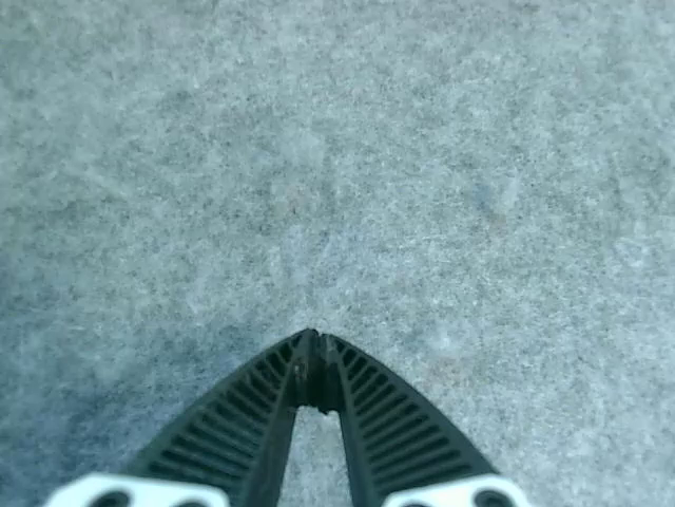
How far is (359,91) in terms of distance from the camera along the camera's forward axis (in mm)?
188

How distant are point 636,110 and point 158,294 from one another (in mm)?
197

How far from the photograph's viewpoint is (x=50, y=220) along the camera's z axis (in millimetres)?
161

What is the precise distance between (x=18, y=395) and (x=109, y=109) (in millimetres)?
102

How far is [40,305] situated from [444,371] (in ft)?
0.430

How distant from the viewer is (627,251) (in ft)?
0.569

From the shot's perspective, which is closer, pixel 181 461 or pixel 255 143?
pixel 181 461

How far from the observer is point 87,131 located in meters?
0.173

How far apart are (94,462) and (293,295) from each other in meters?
0.075

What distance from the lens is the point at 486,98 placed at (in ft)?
0.628

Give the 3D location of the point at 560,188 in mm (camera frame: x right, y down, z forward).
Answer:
(80, -25, 180)

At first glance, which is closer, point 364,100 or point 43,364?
point 43,364

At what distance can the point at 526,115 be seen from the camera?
190mm

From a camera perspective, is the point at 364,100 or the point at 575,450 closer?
the point at 575,450

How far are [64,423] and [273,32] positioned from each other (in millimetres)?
159

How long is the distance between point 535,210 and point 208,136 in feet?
0.406

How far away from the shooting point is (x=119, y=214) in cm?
16.4

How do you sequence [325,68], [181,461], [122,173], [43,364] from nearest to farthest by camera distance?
[181,461], [43,364], [122,173], [325,68]

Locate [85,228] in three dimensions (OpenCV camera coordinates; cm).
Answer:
(-8.9, -0.9, 16.1)

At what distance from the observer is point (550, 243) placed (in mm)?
173

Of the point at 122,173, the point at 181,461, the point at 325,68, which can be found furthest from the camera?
the point at 325,68

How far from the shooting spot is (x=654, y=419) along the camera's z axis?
0.154 meters

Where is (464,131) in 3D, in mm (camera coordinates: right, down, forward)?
(45, -48, 186)
